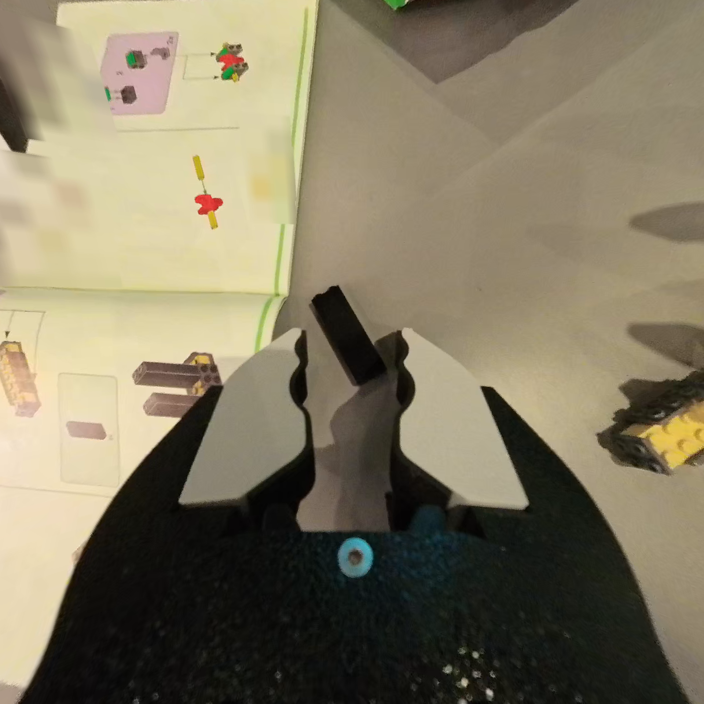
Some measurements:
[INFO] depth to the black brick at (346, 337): 14.2 centimeters
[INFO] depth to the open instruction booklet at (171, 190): 17.0 centimeters
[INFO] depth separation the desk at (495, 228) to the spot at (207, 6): 3.8 centimeters
